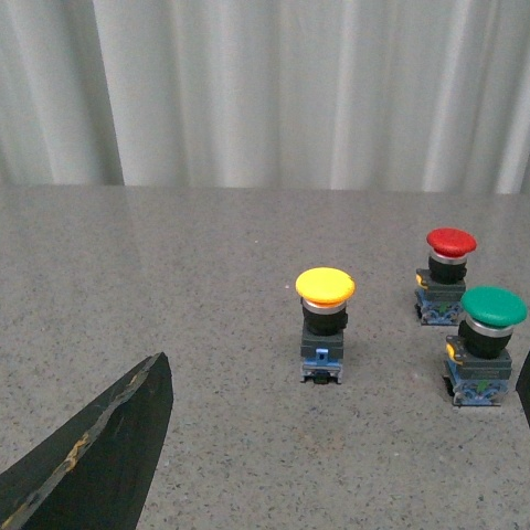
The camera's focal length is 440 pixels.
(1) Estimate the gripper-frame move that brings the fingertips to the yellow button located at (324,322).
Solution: Right 0.6 cm, down 10.7 cm, forward 15.4 cm
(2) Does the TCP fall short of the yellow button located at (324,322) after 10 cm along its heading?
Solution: Yes
